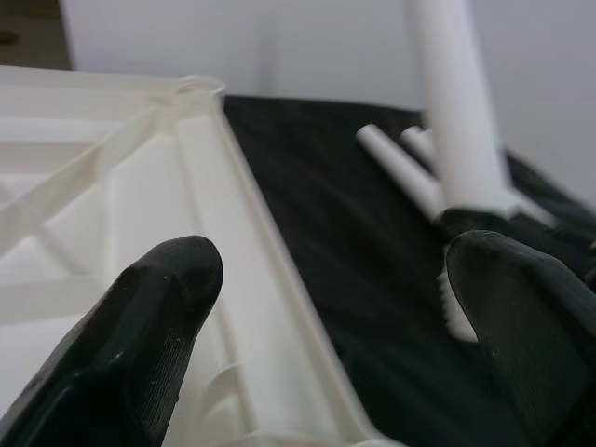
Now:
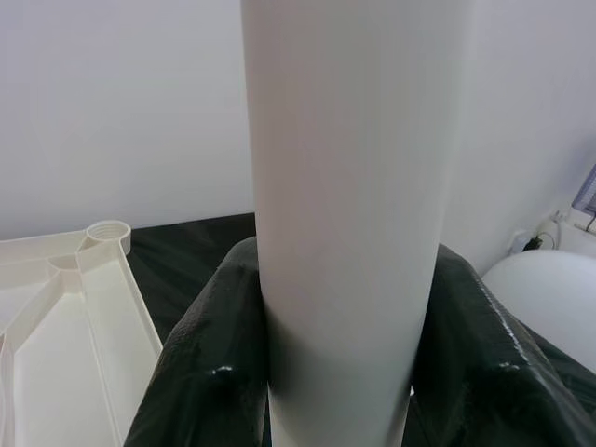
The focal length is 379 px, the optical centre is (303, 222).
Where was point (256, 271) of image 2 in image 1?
on the gripper
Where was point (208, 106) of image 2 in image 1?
out of view
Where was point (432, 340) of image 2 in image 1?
on the gripper
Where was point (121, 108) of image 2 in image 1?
out of view
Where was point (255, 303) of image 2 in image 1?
on the gripper
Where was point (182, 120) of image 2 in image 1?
out of view
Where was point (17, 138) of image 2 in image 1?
out of view
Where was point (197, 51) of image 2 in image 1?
out of view
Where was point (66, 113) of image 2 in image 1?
out of view
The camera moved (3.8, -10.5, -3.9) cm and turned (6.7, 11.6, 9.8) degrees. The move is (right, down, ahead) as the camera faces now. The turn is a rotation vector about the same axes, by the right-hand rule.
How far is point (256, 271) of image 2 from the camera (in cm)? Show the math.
Match in image 1: it moves with the camera, so can't triangulate
Depth by eye ~ 7.1 cm
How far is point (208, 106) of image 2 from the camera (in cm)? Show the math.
Match in image 1: out of view, so can't triangulate
Depth by eye ~ 54.5 cm
